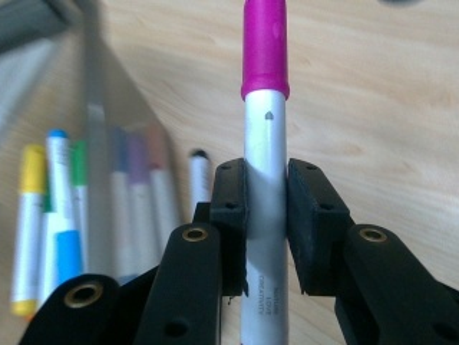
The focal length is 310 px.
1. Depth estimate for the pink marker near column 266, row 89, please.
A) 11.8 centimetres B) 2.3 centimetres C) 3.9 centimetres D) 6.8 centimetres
A
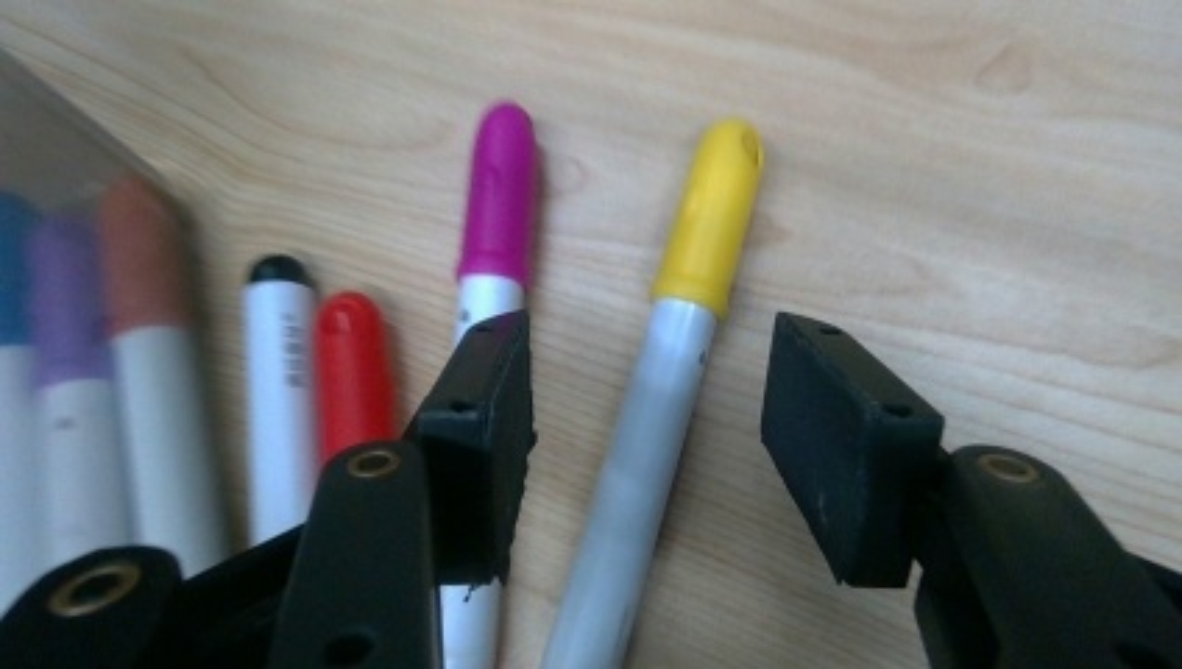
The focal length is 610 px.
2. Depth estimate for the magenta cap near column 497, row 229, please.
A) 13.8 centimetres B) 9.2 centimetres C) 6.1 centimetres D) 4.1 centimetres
A
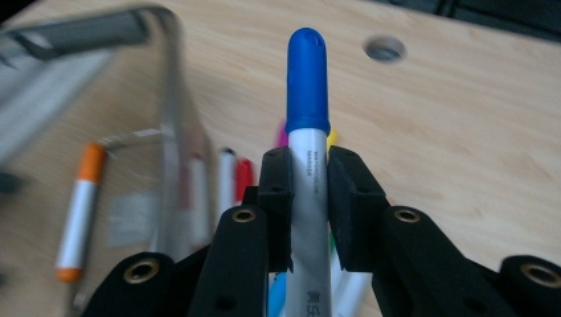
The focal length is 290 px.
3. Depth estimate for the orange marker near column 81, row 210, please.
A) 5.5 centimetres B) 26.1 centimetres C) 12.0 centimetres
B
